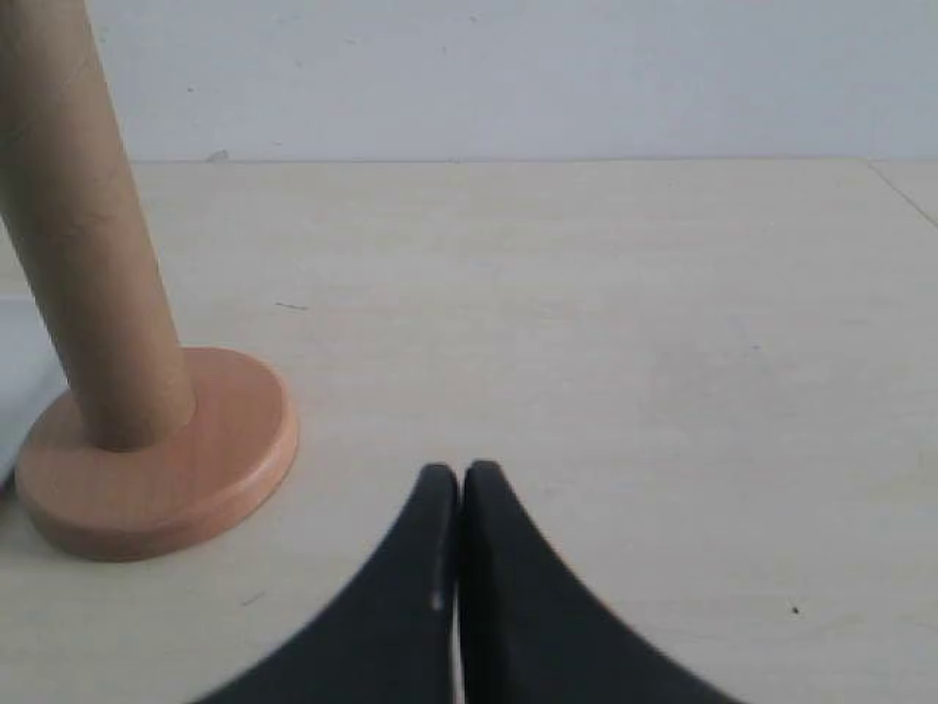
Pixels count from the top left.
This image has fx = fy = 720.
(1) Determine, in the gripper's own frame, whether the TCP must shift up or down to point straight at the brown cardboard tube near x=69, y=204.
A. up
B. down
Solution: A. up
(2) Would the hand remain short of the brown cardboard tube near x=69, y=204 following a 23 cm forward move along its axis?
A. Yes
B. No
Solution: B. No
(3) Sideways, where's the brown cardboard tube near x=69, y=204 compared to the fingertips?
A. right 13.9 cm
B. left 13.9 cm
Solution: B. left 13.9 cm
